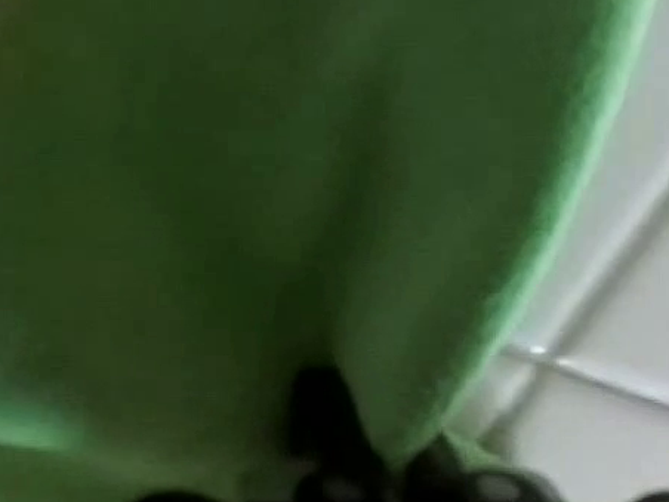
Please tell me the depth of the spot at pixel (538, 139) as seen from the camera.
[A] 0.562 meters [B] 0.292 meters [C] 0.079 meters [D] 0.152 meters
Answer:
[D] 0.152 meters
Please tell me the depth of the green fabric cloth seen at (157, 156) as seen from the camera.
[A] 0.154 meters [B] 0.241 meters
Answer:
[A] 0.154 meters
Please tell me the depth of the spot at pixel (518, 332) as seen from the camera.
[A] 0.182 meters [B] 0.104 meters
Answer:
[A] 0.182 meters
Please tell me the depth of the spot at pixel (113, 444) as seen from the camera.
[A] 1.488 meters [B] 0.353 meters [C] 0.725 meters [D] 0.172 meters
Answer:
[D] 0.172 meters
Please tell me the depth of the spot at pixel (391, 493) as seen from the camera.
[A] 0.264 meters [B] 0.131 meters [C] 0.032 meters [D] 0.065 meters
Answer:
[B] 0.131 meters
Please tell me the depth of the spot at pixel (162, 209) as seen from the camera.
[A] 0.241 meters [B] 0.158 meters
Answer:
[B] 0.158 meters
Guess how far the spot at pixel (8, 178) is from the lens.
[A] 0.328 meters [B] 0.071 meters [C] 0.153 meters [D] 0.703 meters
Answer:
[C] 0.153 meters
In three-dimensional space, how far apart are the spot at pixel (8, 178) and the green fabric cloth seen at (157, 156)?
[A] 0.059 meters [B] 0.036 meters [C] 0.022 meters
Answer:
[C] 0.022 meters
